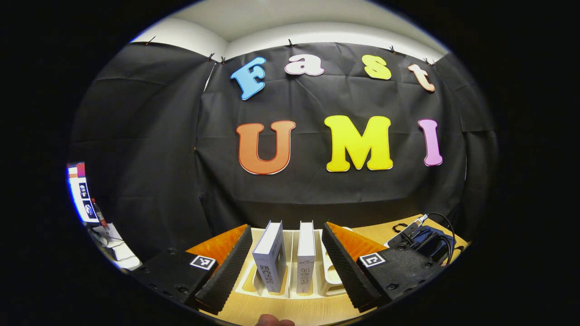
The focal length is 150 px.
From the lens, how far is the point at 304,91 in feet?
2.20

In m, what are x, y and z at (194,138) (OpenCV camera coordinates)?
(-0.552, -0.175, 0.693)

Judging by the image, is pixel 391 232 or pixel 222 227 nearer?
pixel 391 232

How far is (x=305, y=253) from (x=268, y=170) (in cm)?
53.2

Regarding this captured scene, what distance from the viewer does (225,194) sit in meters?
0.72

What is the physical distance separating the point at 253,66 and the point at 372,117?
814 millimetres

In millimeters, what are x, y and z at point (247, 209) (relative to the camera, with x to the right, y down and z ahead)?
(-224, 273, 716)

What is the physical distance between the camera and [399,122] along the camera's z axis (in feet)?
1.83

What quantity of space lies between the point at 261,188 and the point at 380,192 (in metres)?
0.60

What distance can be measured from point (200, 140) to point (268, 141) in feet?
1.34

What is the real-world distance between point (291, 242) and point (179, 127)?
2.680 feet

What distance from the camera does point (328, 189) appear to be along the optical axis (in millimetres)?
649

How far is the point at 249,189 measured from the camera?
27.81 inches

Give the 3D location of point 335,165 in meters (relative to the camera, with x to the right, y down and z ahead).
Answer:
(0.210, 0.007, 0.637)

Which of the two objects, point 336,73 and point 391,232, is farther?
point 336,73

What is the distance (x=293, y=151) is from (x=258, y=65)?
70.1 cm

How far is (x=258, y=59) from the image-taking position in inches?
27.48

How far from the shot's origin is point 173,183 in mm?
561

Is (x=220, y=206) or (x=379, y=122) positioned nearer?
(x=379, y=122)

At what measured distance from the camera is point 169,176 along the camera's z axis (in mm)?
543

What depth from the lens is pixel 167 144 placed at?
1.760ft
